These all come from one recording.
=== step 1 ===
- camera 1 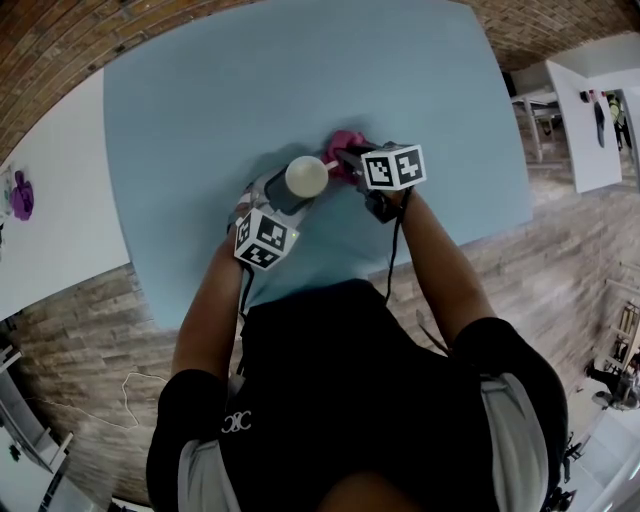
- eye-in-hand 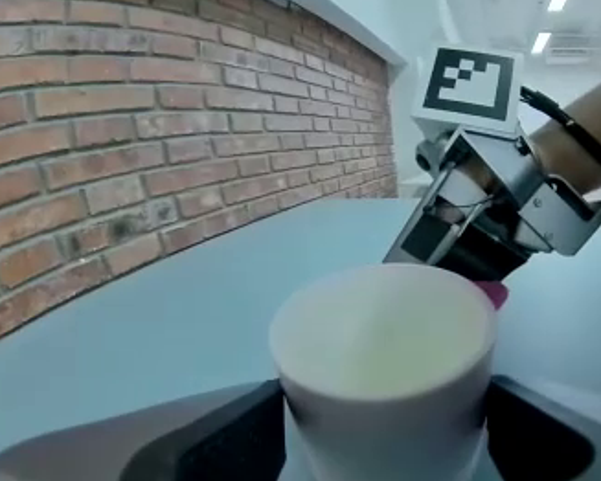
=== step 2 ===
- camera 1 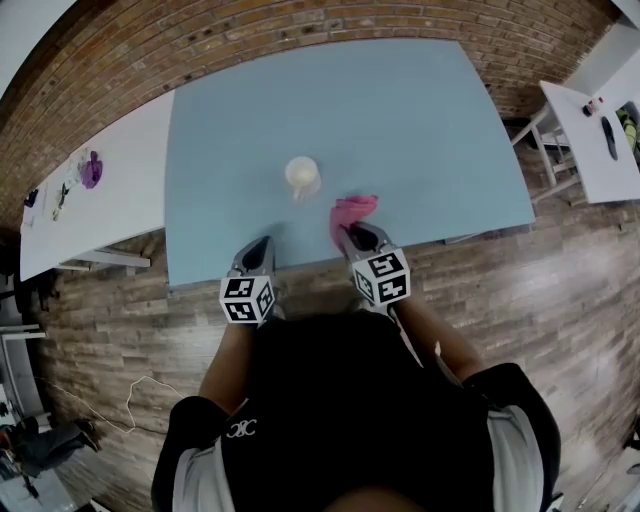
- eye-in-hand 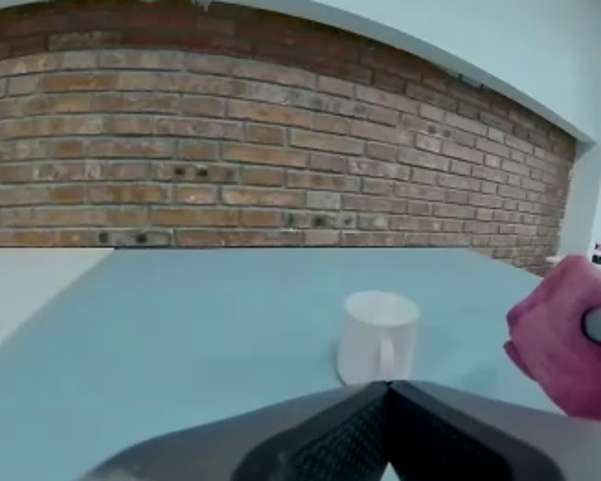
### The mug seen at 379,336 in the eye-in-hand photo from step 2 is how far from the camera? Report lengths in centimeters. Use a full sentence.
From where the picture was taken, the mug seen at 379,336 in the eye-in-hand photo from step 2 is about 25 cm away.

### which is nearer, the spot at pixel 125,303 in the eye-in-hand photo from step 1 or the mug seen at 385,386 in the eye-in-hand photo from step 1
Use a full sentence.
Depth-wise, of the spot at pixel 125,303 in the eye-in-hand photo from step 1 and the mug seen at 385,386 in the eye-in-hand photo from step 1, the nearer is the mug seen at 385,386 in the eye-in-hand photo from step 1.

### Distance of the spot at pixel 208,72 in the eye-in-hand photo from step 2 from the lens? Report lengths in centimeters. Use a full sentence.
The spot at pixel 208,72 in the eye-in-hand photo from step 2 is at a depth of 69 cm.

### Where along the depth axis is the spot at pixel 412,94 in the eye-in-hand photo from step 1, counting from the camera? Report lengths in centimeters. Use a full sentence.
The range from the camera to the spot at pixel 412,94 in the eye-in-hand photo from step 1 is 139 cm.

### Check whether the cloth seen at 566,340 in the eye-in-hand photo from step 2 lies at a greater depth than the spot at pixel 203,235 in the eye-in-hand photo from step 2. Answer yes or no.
No.

